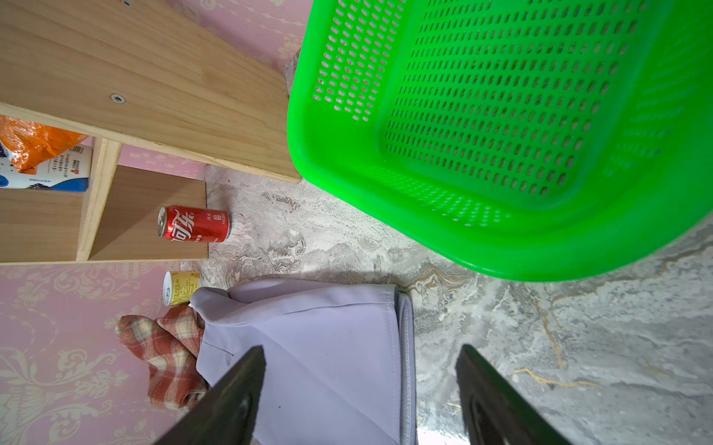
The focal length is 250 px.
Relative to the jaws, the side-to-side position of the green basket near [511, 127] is 11.8 cm right.
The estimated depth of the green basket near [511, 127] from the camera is 19.4 cm.
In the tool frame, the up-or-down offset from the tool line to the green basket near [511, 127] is 6.0 cm up.
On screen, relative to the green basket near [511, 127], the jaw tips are lower.
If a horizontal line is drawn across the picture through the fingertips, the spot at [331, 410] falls below it.
